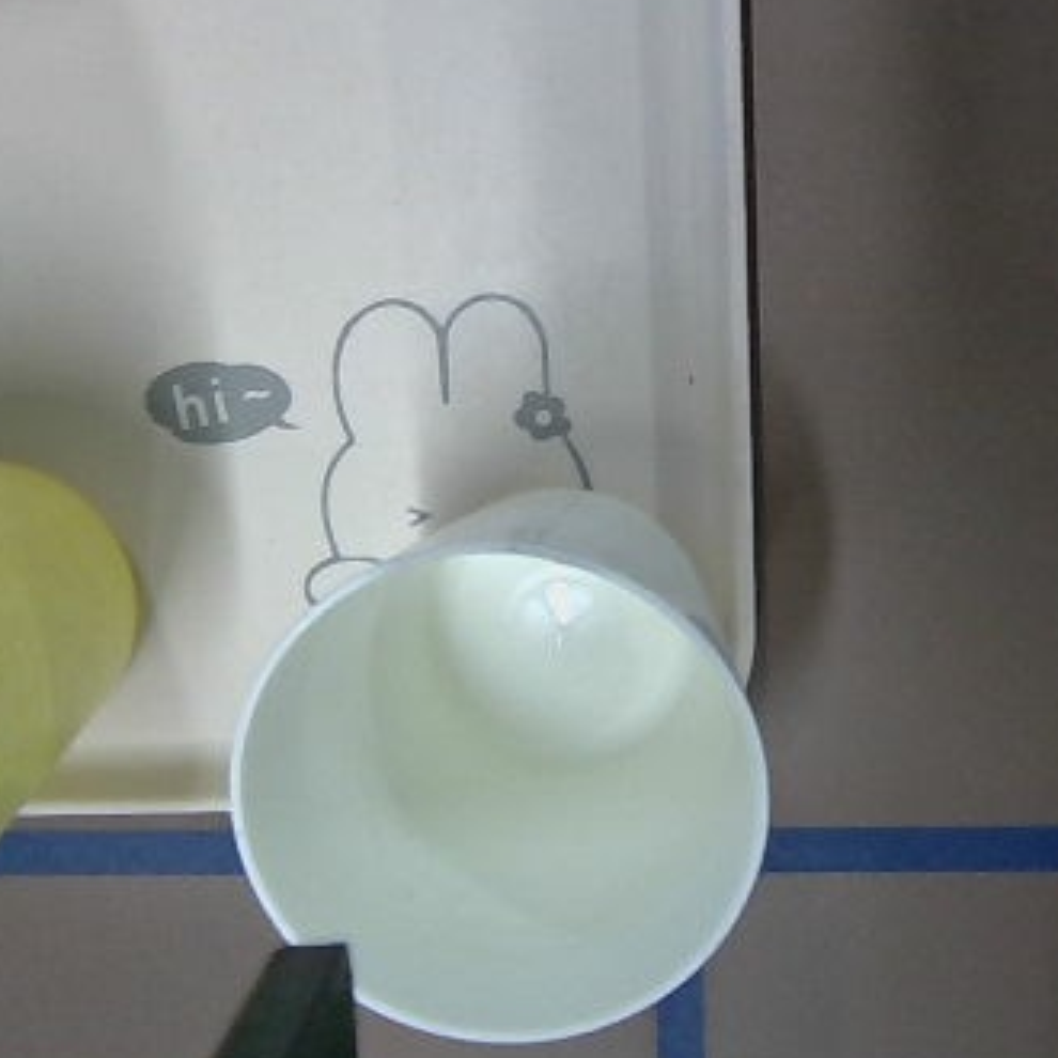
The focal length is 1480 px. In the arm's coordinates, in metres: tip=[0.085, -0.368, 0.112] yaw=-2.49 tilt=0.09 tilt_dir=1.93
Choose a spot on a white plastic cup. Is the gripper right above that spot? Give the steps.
White plastic cup: at (498, 771)
Spot straight below the gripper: (786, 626)
Error right in the image ≈ -0.051 m
Error up in the image ≈ -0.020 m
Image right, in the arm's axes = (cos(yaw), sin(yaw)) = (cos(-2.49), sin(-2.49)) = (-0.795, -0.606)
Image up, in the arm's axes = (-sin(yaw), cos(yaw)) = (0.606, -0.795)
Move = error right × image right + error up × image up = -0.051 × (-0.795, -0.606) + (-0.020) × (0.606, -0.795) = (0.028, 0.047) m
Target = tip + move = (0.085, -0.368) + (0.028, 0.047) = (0.113, -0.321) m
Length of the move = √(0.028² + 0.047²) = 0.055 m
Lined up (within 0.02 m)? 0.055 ≥ 0.02, so no
